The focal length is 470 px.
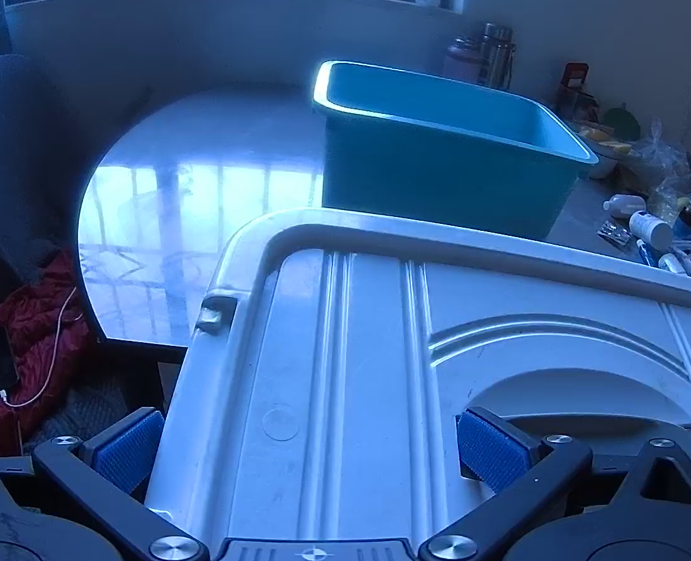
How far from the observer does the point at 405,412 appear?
145 mm

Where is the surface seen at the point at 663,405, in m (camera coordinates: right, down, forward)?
(0.140, 0.052, 0.166)

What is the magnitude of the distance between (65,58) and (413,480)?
1298 mm

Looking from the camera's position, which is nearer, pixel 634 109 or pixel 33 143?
pixel 33 143

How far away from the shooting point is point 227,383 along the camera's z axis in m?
0.137

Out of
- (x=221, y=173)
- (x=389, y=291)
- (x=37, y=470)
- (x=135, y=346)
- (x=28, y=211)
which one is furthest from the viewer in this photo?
(x=28, y=211)

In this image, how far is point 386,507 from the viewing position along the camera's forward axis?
0.400 feet

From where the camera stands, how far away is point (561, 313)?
19.0 centimetres

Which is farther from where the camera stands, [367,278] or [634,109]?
[634,109]

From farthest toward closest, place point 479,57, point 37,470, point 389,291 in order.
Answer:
1. point 479,57
2. point 389,291
3. point 37,470

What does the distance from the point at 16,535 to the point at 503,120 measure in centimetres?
71.4

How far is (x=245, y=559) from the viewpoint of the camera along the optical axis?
5.8 centimetres

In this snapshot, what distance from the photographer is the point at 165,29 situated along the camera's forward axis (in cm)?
97.4

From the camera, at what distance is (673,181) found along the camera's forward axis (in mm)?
787

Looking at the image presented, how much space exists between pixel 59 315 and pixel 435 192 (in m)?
0.654

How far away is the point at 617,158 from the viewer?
2.831ft

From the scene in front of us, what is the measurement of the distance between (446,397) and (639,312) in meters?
0.126

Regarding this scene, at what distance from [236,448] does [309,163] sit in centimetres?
63.1

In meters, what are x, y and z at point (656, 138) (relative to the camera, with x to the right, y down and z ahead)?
(0.699, -0.323, 0.855)

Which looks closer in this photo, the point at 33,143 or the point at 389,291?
the point at 389,291

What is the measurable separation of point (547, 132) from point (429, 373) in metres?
0.531

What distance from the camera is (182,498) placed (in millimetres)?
107

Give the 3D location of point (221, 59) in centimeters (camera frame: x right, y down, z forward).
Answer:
(-29.3, -54.3, 103.7)
